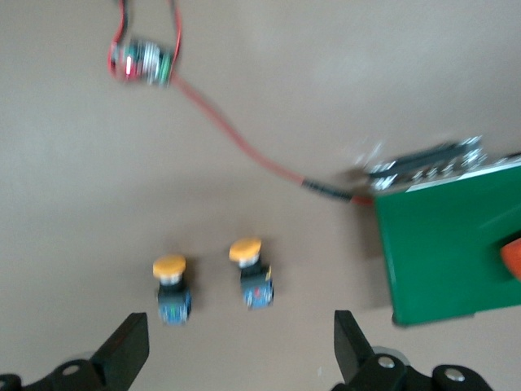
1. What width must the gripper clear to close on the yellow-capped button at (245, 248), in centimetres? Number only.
3.7
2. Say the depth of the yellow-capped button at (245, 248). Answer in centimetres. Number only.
37.3
